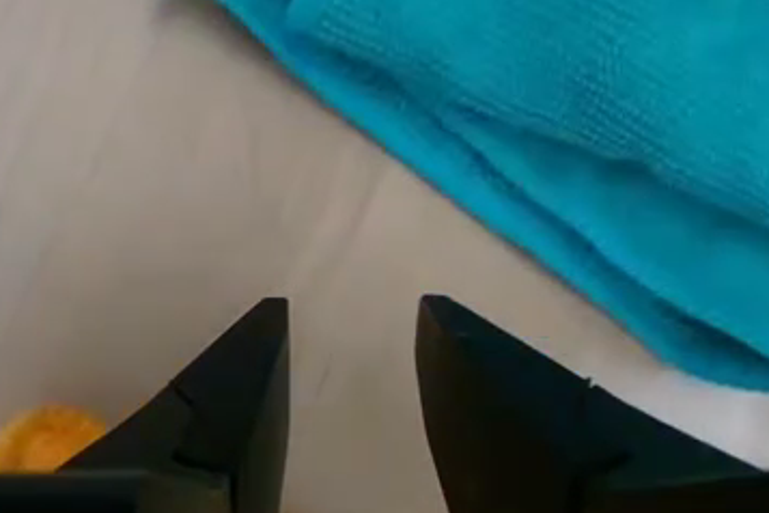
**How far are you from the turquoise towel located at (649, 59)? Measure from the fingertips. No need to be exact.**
~7cm

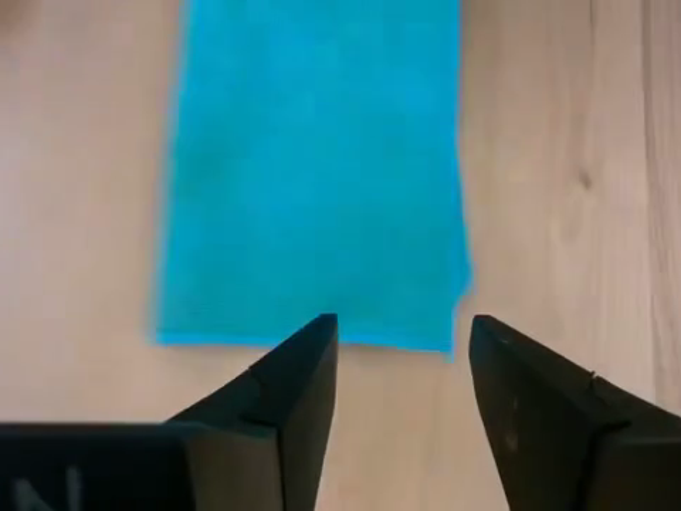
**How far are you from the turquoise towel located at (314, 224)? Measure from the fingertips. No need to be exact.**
~12cm

